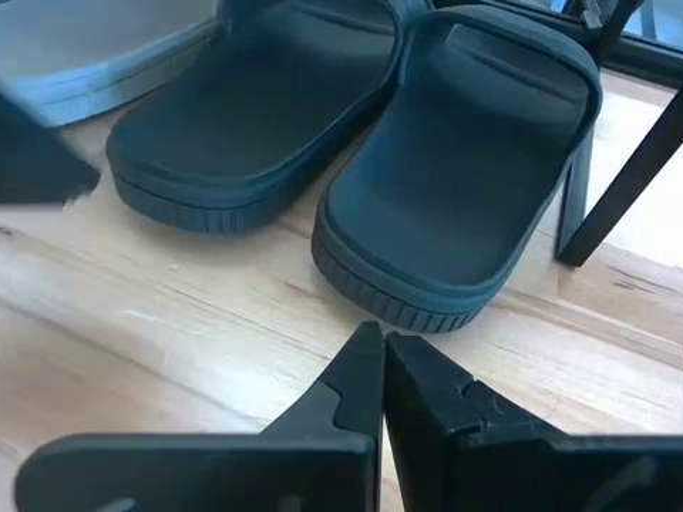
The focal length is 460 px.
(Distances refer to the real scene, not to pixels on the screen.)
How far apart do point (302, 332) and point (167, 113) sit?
112 mm

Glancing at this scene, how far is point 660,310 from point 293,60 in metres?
0.21

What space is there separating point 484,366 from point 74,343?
14.4cm

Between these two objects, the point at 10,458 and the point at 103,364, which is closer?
the point at 10,458

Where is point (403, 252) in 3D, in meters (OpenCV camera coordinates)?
(0.021, -0.001, 0.161)

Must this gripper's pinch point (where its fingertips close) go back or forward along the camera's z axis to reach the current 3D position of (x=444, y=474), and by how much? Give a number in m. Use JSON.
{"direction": "back", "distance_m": 0.048}

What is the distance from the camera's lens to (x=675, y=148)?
153mm

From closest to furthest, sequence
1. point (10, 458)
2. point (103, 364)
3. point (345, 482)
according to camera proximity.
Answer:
point (345, 482) → point (10, 458) → point (103, 364)

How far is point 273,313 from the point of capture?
171mm

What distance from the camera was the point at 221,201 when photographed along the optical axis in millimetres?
174

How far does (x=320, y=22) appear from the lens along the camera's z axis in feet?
0.88

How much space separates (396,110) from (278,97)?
56 millimetres

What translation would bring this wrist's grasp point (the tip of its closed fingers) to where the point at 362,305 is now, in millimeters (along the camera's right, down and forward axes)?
(-3, -2, 52)

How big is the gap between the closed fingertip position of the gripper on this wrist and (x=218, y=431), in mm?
68

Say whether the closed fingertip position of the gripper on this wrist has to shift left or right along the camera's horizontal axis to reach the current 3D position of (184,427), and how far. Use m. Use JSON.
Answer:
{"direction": "left", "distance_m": 0.059}

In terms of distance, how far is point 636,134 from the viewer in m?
0.28

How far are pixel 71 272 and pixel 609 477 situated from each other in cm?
18.4

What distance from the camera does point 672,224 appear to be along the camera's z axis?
0.748 ft

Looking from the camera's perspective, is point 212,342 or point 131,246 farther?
point 131,246

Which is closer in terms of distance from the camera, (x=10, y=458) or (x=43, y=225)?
(x=10, y=458)

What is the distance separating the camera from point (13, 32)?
0.736 feet

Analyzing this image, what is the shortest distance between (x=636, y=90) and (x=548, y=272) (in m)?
0.20

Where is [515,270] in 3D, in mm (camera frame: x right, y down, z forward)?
(75, 6, 198)

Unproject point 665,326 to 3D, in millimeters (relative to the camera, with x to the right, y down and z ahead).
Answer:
(133, 29, 188)

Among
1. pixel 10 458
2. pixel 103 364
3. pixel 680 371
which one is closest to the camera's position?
pixel 10 458

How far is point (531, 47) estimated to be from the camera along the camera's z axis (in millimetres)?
213

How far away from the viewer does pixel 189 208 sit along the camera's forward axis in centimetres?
17.4
